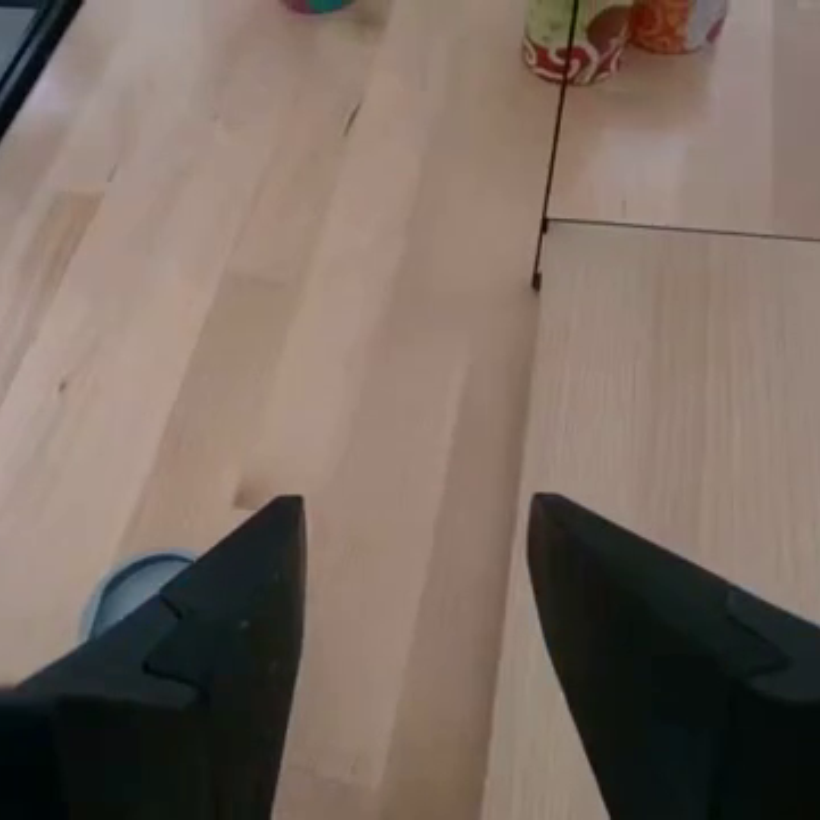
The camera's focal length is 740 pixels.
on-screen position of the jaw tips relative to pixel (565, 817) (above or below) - Above.
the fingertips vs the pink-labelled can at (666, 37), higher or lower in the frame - Lower.
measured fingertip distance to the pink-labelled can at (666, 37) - 0.430 m.
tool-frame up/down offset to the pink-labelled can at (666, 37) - 0.108 m up.
